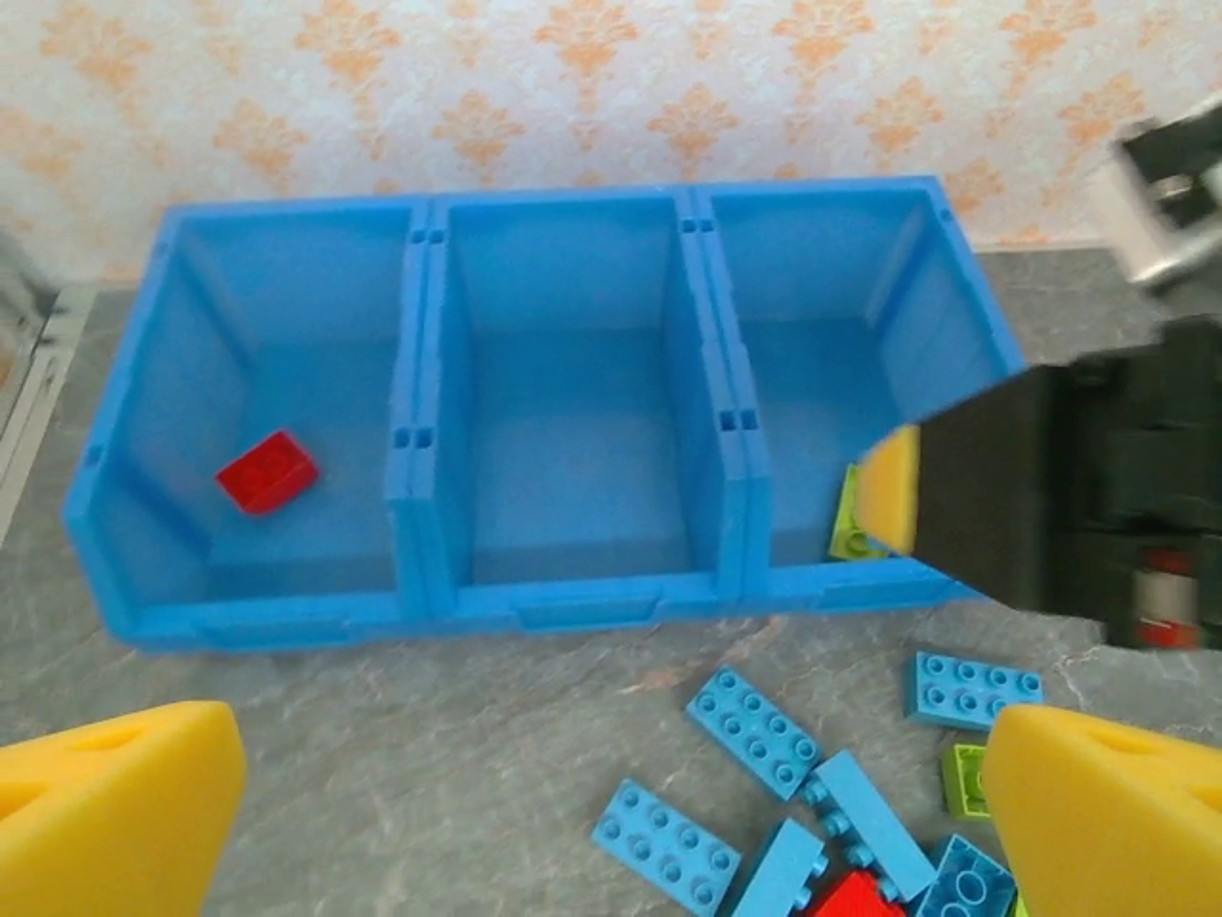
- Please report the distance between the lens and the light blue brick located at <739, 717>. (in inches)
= 14.8
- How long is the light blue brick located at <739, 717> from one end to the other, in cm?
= 6.4
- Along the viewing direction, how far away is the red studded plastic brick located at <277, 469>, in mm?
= 444
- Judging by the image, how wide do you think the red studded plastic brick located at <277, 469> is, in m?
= 0.048
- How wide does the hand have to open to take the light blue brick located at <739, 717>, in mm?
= 32
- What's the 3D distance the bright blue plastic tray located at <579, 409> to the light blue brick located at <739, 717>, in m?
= 0.215
